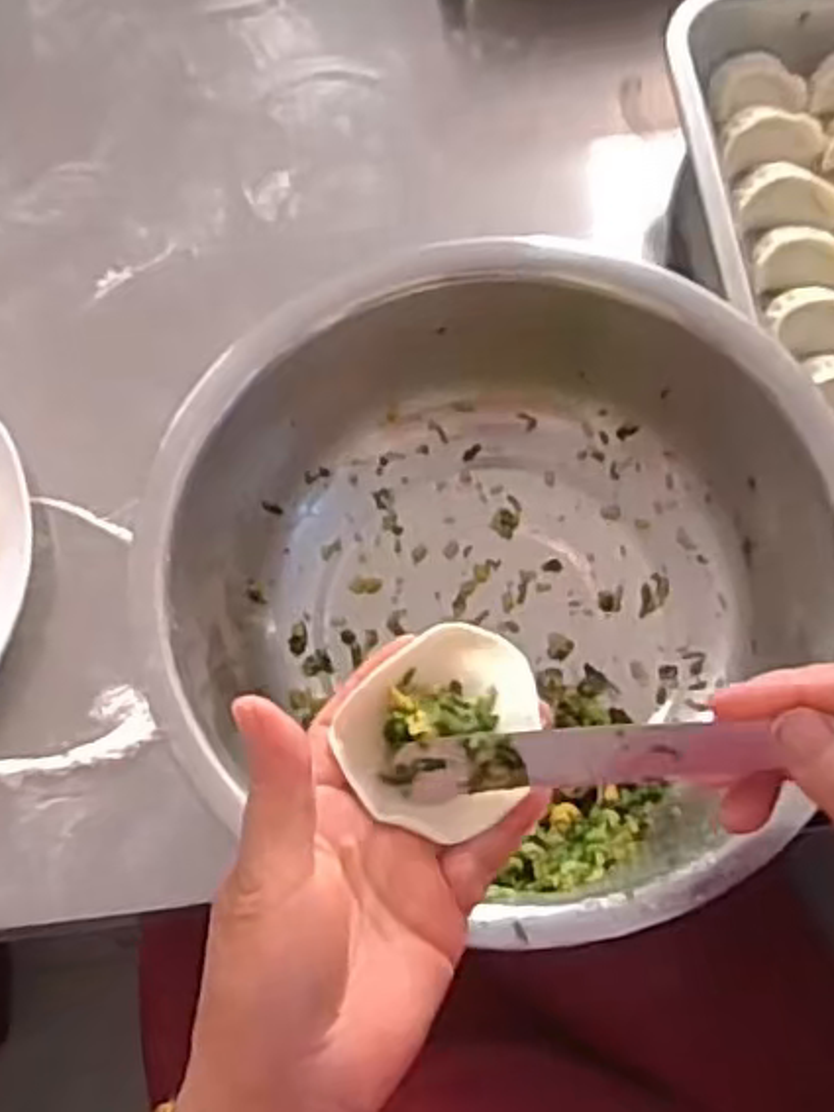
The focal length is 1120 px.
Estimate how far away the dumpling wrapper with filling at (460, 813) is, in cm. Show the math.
Edges: (449, 622), (448, 847)
Real span ≈ 7.3 cm
Apparent span = sqrt((449 - 448)^2 + (847 - 622)^2) = 225 px
Distance from the camera = focal length * real span / apparent span = 1120 * 7.3 / 225 = 36.3 cm
